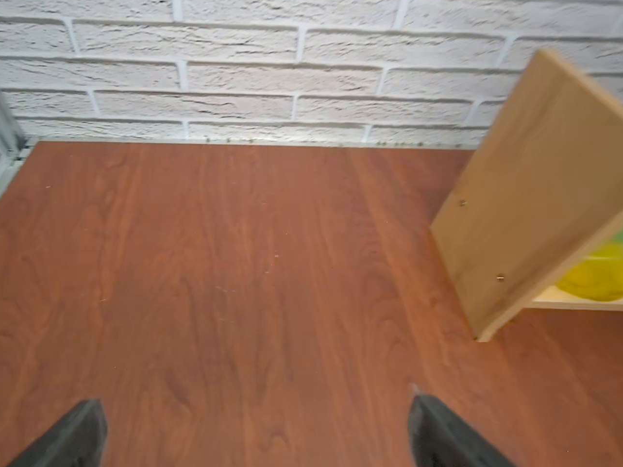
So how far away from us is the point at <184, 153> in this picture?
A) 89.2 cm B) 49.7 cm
B)
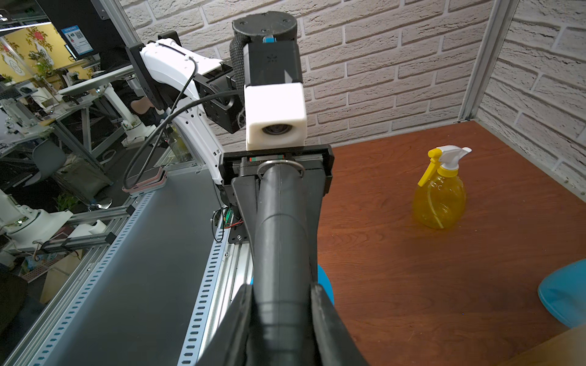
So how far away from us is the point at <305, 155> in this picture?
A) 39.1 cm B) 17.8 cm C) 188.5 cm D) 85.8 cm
B)
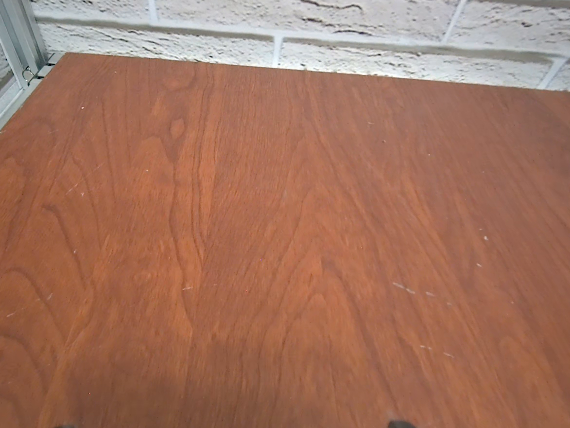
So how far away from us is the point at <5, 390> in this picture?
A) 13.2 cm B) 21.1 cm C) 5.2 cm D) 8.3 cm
A)
